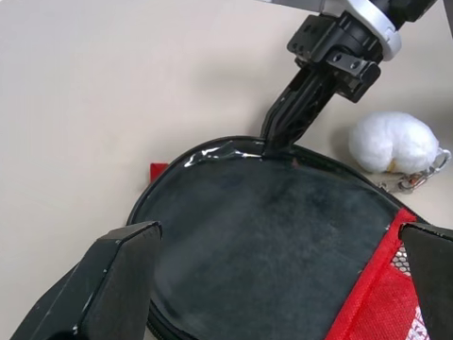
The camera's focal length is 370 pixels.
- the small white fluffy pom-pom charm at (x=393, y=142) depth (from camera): 271 mm.
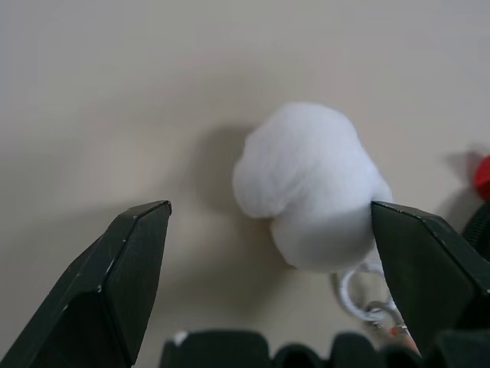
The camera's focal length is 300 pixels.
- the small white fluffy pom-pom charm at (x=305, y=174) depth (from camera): 93 mm.
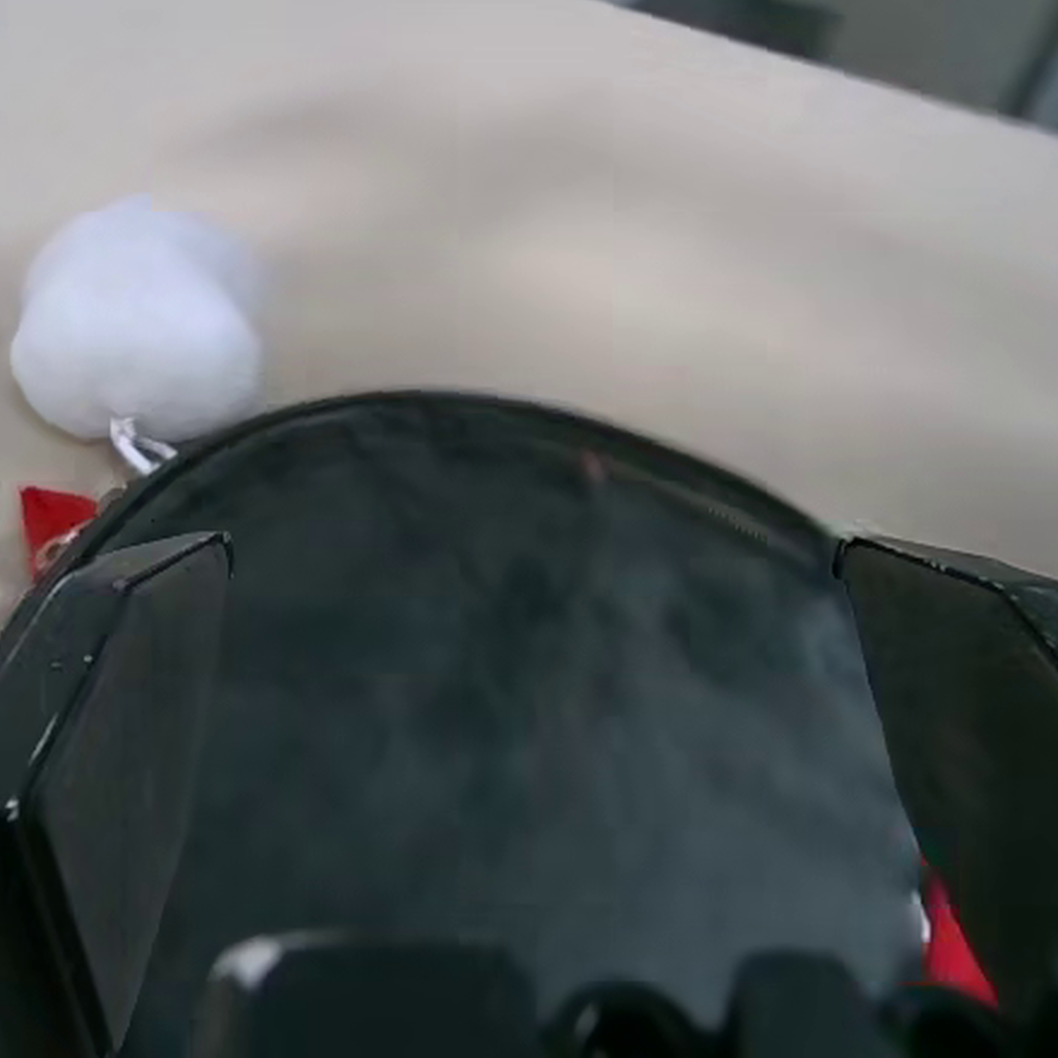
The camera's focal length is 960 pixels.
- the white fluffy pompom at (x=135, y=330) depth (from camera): 205 mm.
